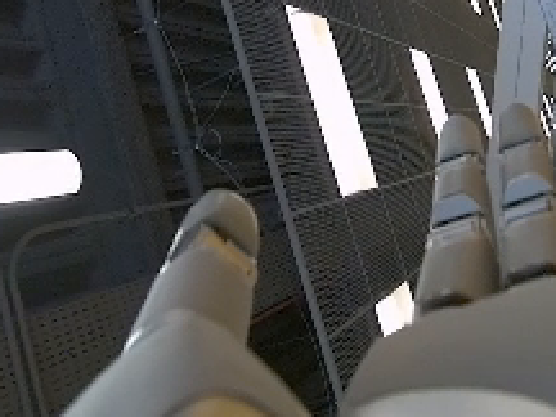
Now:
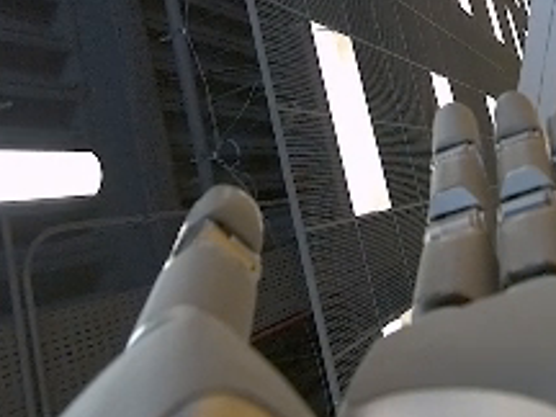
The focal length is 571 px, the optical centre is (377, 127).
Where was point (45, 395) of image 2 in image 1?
[40, 395]
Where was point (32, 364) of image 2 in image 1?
[25, 365]
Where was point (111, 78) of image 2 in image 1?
[86, 75]
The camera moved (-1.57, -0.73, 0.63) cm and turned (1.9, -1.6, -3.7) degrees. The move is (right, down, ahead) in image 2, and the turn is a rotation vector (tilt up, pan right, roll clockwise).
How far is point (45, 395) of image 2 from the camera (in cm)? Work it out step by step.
Match in image 1: (40, 395)
Lens distortion: small, but non-square pixels can throw off triangulation
Depth by eye ≈ 169.3 cm
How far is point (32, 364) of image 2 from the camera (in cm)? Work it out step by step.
Match in image 1: (25, 365)
Lens distortion: small, but non-square pixels can throw off triangulation
Depth by eye ≈ 166.6 cm
